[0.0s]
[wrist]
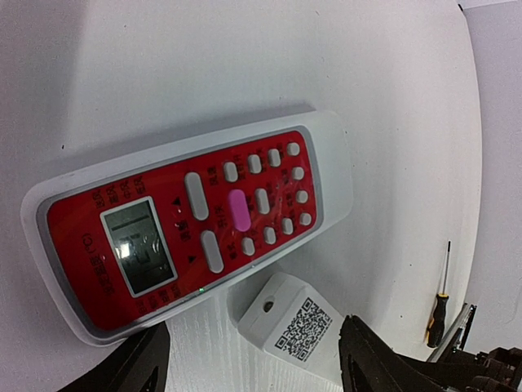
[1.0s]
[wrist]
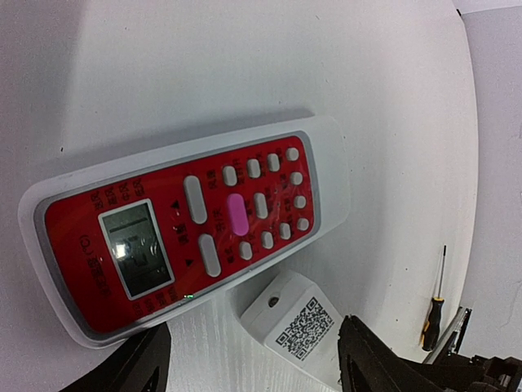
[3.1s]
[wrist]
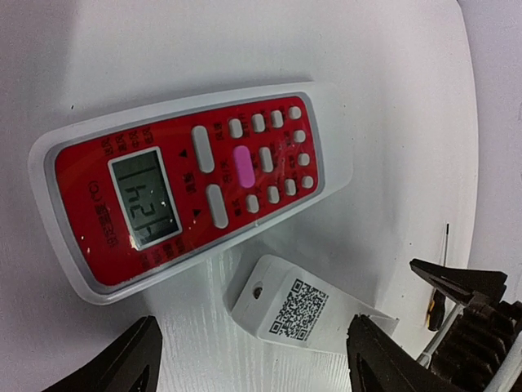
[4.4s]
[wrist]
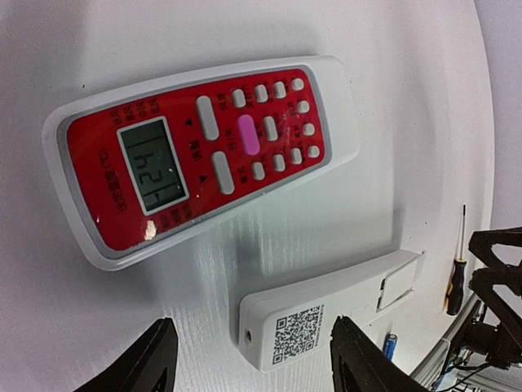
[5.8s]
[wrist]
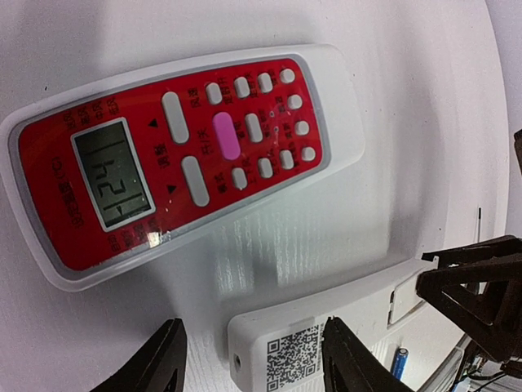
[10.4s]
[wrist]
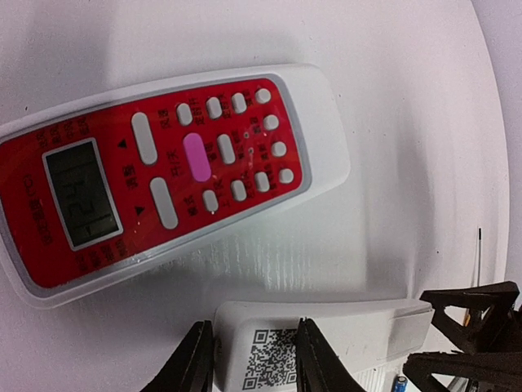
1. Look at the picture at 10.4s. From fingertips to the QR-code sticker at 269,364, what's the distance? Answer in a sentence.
Distance from the claw tips to the QR-code sticker at 269,364 is estimated at 1.3 cm.
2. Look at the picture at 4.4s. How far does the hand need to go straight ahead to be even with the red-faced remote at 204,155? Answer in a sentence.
Counting only the direction the gripper points, the red-faced remote at 204,155 is ahead of the jaw tips by 2.4 cm.
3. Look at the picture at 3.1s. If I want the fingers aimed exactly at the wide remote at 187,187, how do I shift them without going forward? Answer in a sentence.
For the TCP to aim directly at the wide remote at 187,187, the required in-plane correction is 2.0 cm to the left and 5.3 cm up.
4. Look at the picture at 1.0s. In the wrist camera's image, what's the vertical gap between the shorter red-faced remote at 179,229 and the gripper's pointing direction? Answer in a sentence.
In the eye-in-hand camera, the up/down gap between the gripper's aim and the shorter red-faced remote at 179,229 is 4.2 cm up.
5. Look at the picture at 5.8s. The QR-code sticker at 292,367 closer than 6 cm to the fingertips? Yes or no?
Yes.
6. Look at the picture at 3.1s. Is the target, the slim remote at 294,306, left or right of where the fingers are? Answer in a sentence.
With respect to the fingers, the slim remote at 294,306 is located on the right.
